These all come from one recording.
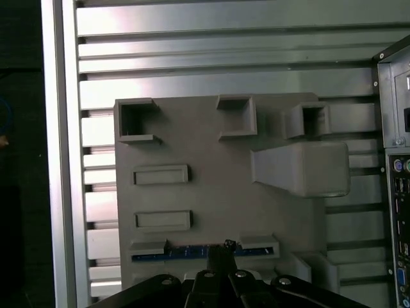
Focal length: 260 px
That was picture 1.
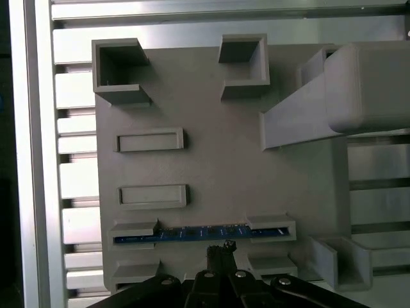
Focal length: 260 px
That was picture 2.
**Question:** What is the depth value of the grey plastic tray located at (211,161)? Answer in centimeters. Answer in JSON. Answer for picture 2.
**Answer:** {"answer_cm": 21.8}

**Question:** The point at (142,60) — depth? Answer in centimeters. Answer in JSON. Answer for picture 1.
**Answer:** {"answer_cm": 27.3}

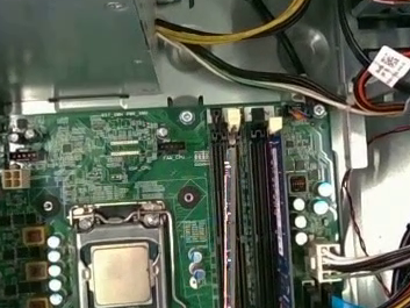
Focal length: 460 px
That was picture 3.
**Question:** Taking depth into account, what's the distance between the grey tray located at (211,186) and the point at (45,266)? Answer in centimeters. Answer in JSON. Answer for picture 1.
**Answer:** {"answer_cm": 114.9}

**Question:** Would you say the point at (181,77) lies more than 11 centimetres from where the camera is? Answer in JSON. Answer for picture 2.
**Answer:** {"answer": true}

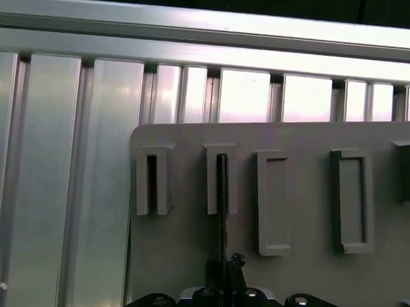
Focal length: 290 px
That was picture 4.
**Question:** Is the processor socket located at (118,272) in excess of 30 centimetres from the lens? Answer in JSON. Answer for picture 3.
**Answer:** {"answer": false}

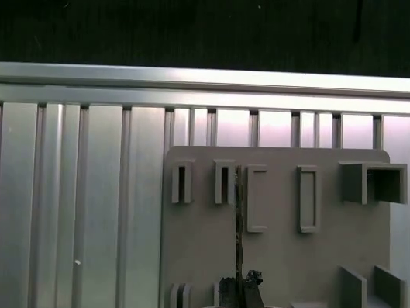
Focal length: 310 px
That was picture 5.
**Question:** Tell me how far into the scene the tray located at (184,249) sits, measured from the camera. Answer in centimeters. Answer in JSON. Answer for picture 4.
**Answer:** {"answer_cm": 16.8}

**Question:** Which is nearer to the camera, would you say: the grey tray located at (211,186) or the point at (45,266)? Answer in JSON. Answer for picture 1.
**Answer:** {"answer": "grey tray located at (211,186)"}

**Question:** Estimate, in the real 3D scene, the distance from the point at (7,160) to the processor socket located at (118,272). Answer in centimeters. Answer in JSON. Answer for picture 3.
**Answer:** {"answer_cm": 8.4}

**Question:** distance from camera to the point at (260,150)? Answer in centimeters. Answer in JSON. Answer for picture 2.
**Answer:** {"answer_cm": 22.0}

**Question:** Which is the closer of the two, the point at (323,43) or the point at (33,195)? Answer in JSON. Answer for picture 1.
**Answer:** {"answer": "point at (323,43)"}

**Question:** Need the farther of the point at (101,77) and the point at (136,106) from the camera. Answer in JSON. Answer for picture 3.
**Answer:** {"answer": "point at (136,106)"}

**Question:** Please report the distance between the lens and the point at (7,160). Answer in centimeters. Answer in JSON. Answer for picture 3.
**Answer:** {"answer_cm": 24.4}

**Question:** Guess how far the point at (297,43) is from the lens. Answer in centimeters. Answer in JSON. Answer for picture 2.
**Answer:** {"answer_cm": 22.7}

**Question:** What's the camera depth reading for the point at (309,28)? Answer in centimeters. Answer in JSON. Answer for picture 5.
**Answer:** {"answer_cm": 111.4}

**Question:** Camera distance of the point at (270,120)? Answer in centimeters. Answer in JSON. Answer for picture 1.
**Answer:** {"answer_cm": 26.7}

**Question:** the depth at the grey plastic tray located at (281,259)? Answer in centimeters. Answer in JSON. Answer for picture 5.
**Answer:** {"answer_cm": 27.4}

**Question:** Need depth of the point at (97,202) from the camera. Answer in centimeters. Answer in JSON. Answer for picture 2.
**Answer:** {"answer_cm": 22.4}

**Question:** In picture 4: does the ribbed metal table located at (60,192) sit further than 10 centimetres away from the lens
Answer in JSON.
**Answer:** {"answer": true}

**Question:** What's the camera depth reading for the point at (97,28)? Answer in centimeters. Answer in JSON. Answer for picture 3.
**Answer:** {"answer_cm": 14.0}

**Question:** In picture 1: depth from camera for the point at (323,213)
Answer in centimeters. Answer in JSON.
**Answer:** {"answer_cm": 26.9}

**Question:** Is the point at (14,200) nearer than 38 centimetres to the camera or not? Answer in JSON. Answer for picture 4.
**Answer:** {"answer": true}

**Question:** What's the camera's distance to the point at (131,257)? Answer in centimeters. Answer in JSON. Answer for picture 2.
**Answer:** {"answer_cm": 21.6}

